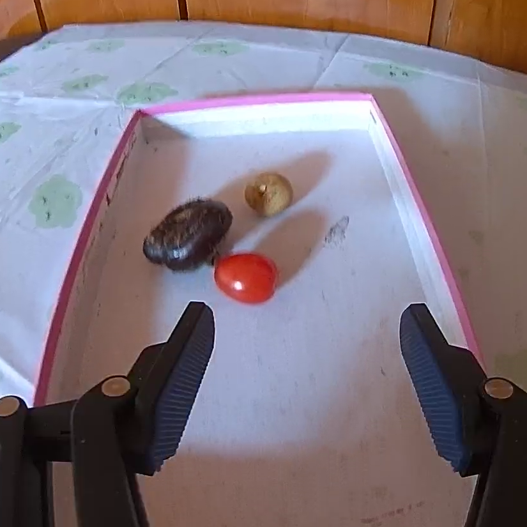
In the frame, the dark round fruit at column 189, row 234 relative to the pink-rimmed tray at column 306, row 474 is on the left.
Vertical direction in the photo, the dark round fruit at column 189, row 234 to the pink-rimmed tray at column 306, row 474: down.
